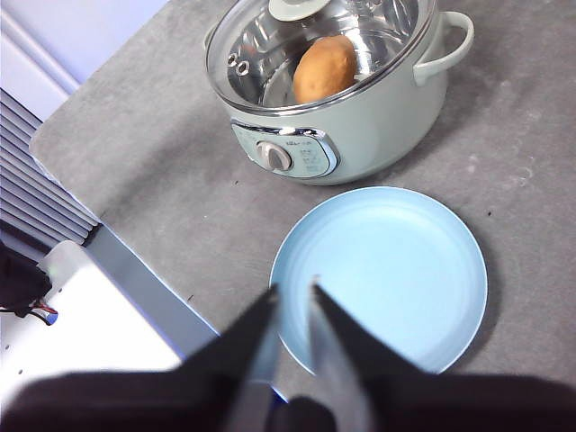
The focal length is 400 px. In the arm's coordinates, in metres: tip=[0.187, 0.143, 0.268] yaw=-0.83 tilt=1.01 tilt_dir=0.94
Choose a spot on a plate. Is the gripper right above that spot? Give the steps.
Plate: at (392, 256)
Going straight down, the gripper lands at: (383, 417)
Error right in the picture ≈ 0.027 m
Error up in the picture ≈ 0.141 m
Picture right, in the arm's axes = (cos(yaw), sin(yaw)) = (cos(-0.83), sin(-0.83)) = (0.675, -0.738)
Picture up, in the arm's axes = (-sin(yaw), cos(yaw)) = (0.738, 0.675)
Move = error right · picture right + error up · picture up = 0.027 · (0.675, -0.738) + 0.141 · (0.738, 0.675) = (0.122, 0.075) m
Goal = tip + move = (0.187, 0.143) + (0.122, 0.075) = (0.309, 0.218) m
Length of the move = √(0.122² + 0.075²) = 0.143 m
Lined up (within 0.02 m)? 0.143 ≥ 0.02, so no
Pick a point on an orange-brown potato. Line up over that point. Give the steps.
Orange-brown potato: at (325, 72)
Going straight down, the gripper lands at: (383, 417)
Error right in the picture ≈ -0.013 m
Error up in the picture ≈ 0.312 m
Picture right, in the arm's axes = (cos(yaw), sin(yaw)) = (cos(-0.83), sin(-0.83)) = (0.675, -0.738)
Picture up, in the arm's axes = (-sin(yaw), cos(yaw)) = (0.738, 0.675)
Move = error right · picture right + error up · picture up = -0.013 · (0.675, -0.738) + 0.312 · (0.738, 0.675) = (0.221, 0.220) m
Goal = tip + move = (0.187, 0.143) + (0.221, 0.220) = (0.408, 0.363) m
Length of the move = √(0.221² + 0.220²) = 0.312 m
Already lined up (within 0.02 m)? 0.312 ≥ 0.02, so no
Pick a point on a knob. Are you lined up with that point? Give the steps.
Knob: at (274, 157)
Going straight down, the gripper lands at: (383, 417)
Error right in the picture ≈ -0.071 m
Error up in the picture ≈ 0.223 m
Picture right, in the arm's axes = (cos(yaw), sin(yaw)) = (cos(-0.83), sin(-0.83)) = (0.675, -0.738)
Picture up, in the arm's axes = (-sin(yaw), cos(yaw)) = (0.738, 0.675)
Move = error right · picture right + error up · picture up = -0.071 · (0.675, -0.738) + 0.223 · (0.738, 0.675) = (0.117, 0.203) m
Goal = tip + move = (0.187, 0.143) + (0.117, 0.203) = (0.304, 0.346) m
Length of the move = √(0.117² + 0.203²) = 0.234 m
Lined up (within 0.02 m)? 0.234 ≥ 0.02, so no
